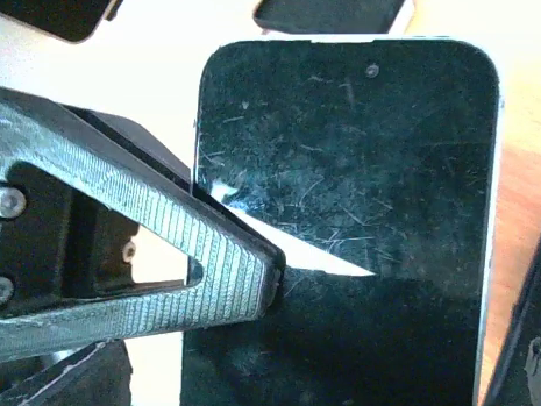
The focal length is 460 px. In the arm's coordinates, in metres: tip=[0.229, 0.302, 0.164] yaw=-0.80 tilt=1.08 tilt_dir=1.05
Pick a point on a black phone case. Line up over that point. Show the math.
Black phone case: pixel (349, 0)
Going straight down, the gripper lands at: (340, 371)
Gap right in the picture ~ -0.047 m
Gap up in the picture ~ 0.330 m
Picture right, in the arm's axes = (cos(yaw), sin(yaw)) = (cos(-0.80), sin(-0.80)) = (0.697, -0.717)
Picture up, in the arm's axes = (-sin(yaw), cos(yaw)) = (0.717, 0.697)
Move = gap right * picture right + gap up * picture up = -0.047 * (0.697, -0.717) + 0.330 * (0.717, 0.697) = (0.204, 0.264) m
New position = tip + move = (0.229, 0.302) + (0.204, 0.264) = (0.433, 0.566) m
Length of the move = sqrt(0.204**2 + 0.264**2) = 0.334 m
Lined up before moving (within 0.02 m)? 0.334 >= 0.02, so no
